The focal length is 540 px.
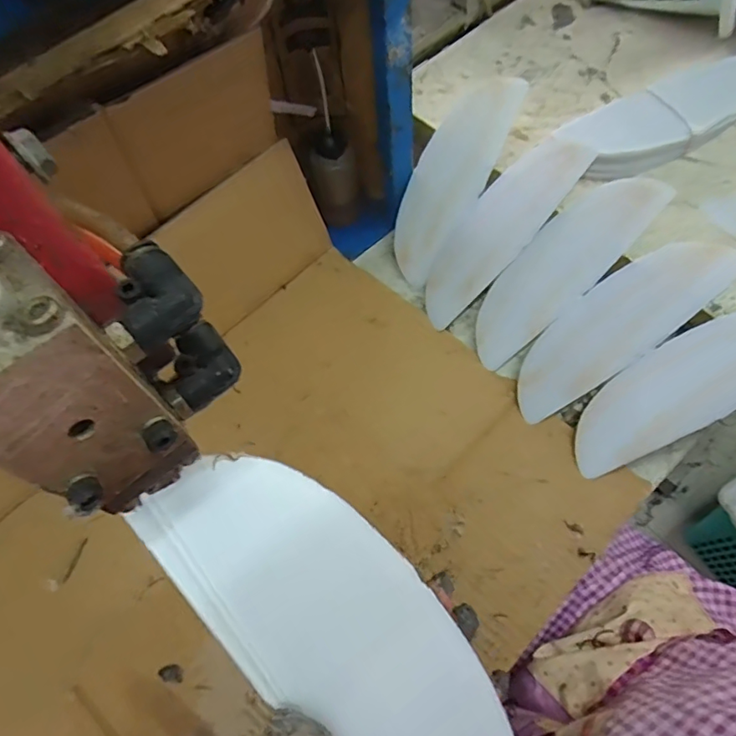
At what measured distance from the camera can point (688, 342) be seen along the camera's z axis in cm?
44.3

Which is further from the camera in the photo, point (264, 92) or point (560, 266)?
point (560, 266)

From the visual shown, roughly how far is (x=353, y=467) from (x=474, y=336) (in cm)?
17.9

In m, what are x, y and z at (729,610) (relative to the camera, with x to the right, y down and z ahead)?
(0.312, 0.210, 0.463)

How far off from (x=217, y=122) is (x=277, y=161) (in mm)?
76

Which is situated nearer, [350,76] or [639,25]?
[350,76]

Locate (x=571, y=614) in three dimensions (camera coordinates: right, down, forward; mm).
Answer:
(182, 220, 480)

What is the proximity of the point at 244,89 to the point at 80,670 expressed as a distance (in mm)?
475

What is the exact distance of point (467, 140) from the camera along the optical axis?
54.7 cm

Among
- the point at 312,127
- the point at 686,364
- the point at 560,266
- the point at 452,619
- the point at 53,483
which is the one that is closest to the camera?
the point at 53,483

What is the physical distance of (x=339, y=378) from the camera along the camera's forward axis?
50.7 cm

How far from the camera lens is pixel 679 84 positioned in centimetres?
50.3

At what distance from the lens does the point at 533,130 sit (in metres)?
0.556

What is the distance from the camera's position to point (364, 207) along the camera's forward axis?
0.625 m

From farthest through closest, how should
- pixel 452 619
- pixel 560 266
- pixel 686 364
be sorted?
pixel 560 266, pixel 686 364, pixel 452 619

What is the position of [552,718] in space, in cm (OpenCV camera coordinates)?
(14.2, 27.0, 41.4)

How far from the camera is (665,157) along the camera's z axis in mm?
516

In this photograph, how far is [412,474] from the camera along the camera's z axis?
0.467 meters

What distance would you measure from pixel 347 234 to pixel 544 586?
417 mm

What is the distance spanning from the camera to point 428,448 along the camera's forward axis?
1.571ft

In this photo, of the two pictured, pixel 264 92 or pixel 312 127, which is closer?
pixel 264 92

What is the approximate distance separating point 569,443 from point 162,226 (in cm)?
40.4

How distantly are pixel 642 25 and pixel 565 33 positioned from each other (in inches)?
3.23
